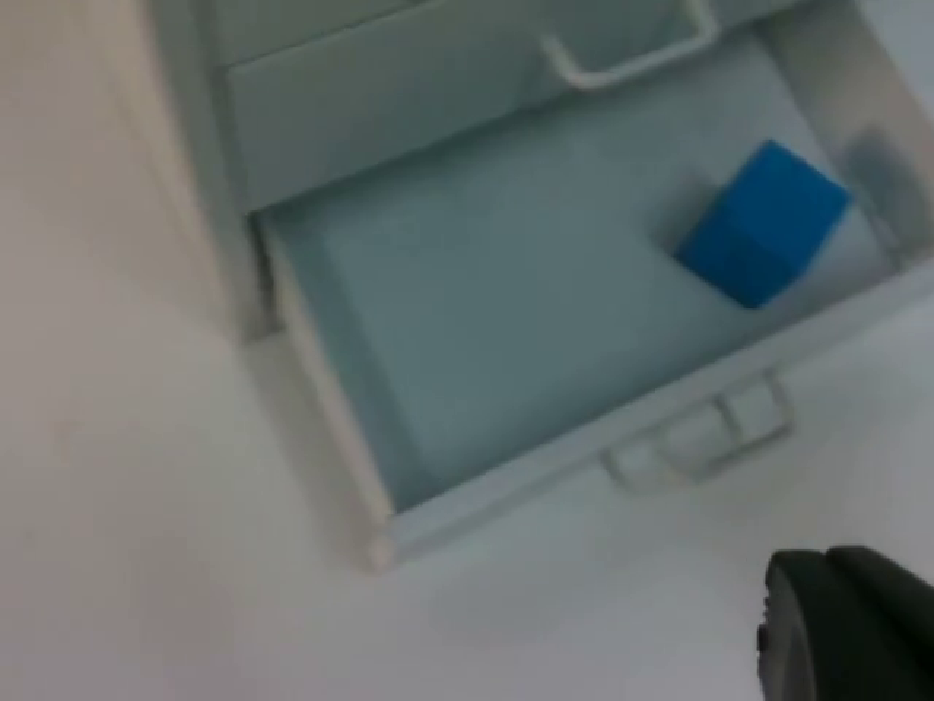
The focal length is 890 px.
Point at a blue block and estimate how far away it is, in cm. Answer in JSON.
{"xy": [761, 237], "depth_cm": 40.9}
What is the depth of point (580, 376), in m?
0.432
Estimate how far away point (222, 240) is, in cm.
34.7
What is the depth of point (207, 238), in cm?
34.5
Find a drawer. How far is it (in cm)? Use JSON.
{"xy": [329, 108], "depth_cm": 31.4}
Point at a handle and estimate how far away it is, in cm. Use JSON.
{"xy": [588, 81], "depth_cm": 34.4}
